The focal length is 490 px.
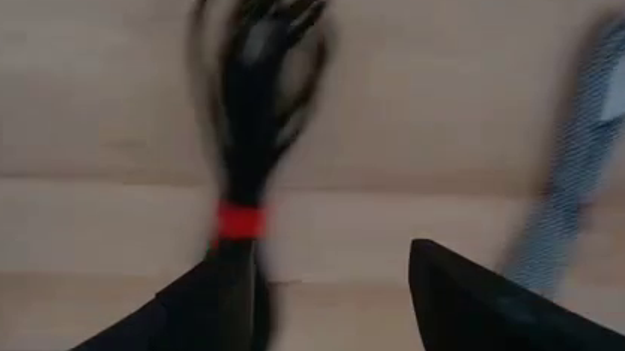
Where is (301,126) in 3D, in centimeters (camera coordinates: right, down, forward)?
(-0.5, -2.1, 20.6)

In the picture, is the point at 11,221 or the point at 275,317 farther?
the point at 275,317

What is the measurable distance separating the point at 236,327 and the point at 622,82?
0.194m

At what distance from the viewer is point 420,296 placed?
0.098 metres

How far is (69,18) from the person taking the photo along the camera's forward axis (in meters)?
0.182

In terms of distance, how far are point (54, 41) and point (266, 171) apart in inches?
3.85

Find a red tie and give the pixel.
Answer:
(241, 221)

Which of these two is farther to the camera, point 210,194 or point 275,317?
point 275,317

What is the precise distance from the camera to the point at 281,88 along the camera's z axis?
198 mm

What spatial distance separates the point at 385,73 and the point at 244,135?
0.208ft

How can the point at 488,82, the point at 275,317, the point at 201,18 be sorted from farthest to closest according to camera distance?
the point at 275,317, the point at 488,82, the point at 201,18

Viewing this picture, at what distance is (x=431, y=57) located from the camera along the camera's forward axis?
0.202m

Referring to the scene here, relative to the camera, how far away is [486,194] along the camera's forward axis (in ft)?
0.746

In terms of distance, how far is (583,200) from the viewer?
0.234 meters

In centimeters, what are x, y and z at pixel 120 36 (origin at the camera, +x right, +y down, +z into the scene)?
(-7.5, -5.4, 18.6)

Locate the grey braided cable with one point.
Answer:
(589, 130)

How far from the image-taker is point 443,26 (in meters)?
0.197

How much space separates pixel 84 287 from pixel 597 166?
0.785ft

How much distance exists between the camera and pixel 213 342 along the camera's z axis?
0.070m
